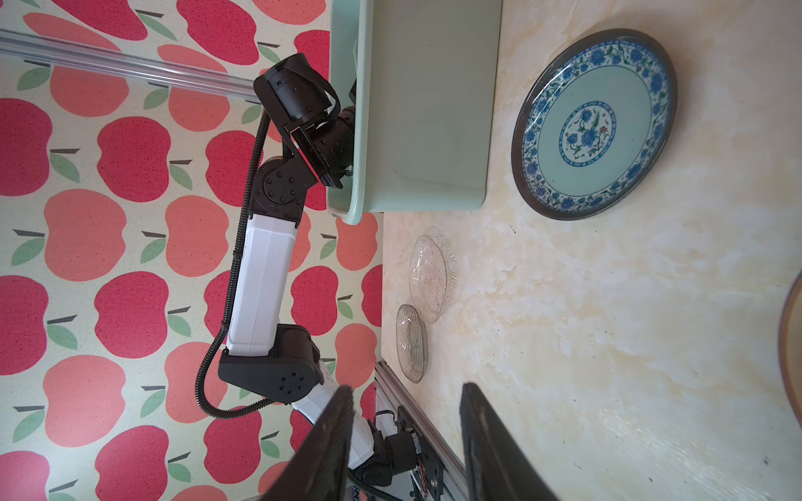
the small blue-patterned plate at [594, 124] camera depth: 25.3 centimetres.
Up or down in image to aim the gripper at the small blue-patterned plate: Up.
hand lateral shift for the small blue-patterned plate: 17.3 centimetres to the right.
